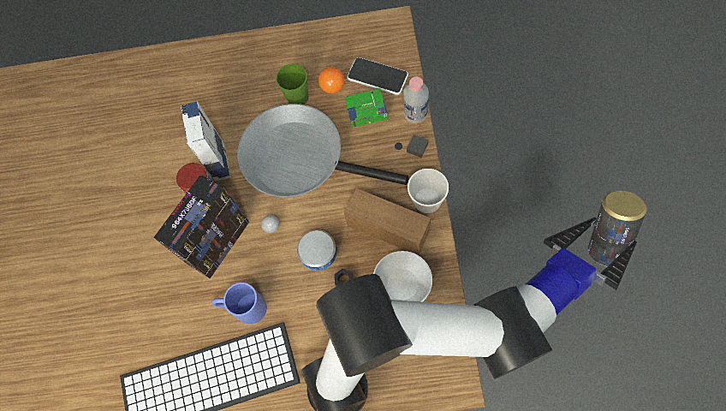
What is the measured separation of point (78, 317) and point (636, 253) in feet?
5.784

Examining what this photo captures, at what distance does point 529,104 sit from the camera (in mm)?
2361

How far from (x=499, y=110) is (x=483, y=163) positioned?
241 mm

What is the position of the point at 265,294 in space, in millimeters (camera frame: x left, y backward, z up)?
(211, -1324, -195)

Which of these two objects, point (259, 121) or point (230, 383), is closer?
point (230, 383)

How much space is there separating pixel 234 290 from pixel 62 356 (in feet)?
1.343

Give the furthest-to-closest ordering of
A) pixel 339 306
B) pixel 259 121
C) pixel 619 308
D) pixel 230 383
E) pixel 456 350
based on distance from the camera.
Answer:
pixel 619 308, pixel 259 121, pixel 230 383, pixel 456 350, pixel 339 306

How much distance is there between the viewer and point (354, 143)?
144.2cm

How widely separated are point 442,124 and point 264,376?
1.391m

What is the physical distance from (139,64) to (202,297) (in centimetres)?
65.4

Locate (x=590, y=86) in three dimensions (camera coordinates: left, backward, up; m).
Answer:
(-0.886, -2.371, 0.465)

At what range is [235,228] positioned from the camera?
1335 mm

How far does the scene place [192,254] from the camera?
1.218 meters

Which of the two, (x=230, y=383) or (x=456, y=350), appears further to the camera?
(x=230, y=383)

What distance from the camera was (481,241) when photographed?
2176mm

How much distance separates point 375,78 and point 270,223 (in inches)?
17.66

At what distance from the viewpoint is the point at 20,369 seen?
4.285 feet

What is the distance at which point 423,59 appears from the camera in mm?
2474

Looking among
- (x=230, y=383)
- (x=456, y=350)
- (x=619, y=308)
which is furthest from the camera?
(x=619, y=308)

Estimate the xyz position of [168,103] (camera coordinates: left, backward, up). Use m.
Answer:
(0.487, -1.523, 0.256)

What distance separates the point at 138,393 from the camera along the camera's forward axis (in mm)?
1252

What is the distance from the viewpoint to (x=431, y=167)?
4.607 ft
